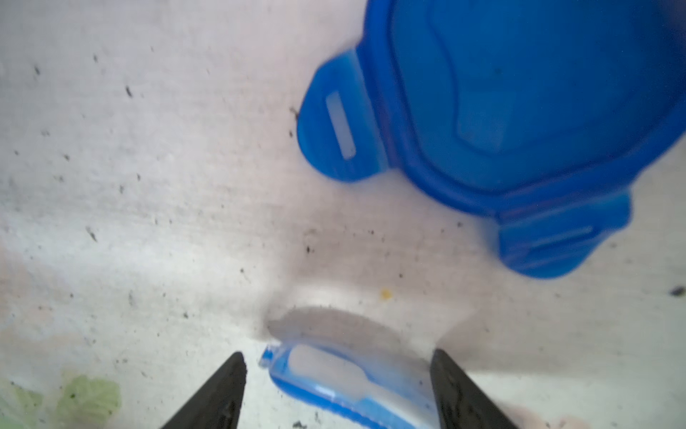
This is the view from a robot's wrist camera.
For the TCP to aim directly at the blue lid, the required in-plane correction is 5.3 cm to the right and 8.6 cm up.
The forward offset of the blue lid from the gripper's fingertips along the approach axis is 1.5 cm.
